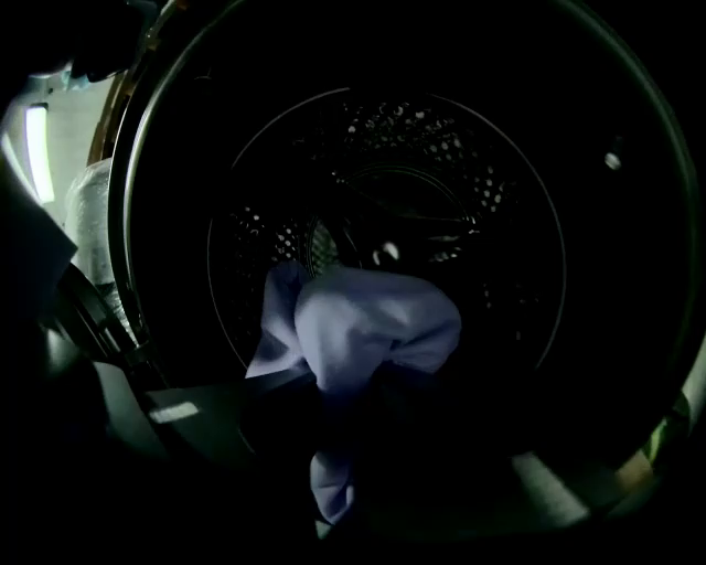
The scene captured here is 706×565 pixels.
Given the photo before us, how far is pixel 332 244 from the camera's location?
471mm

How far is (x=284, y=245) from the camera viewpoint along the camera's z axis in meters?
0.421

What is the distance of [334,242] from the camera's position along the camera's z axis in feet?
1.524

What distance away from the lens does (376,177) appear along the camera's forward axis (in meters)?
0.390

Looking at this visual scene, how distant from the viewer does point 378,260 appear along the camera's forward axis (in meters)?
0.462
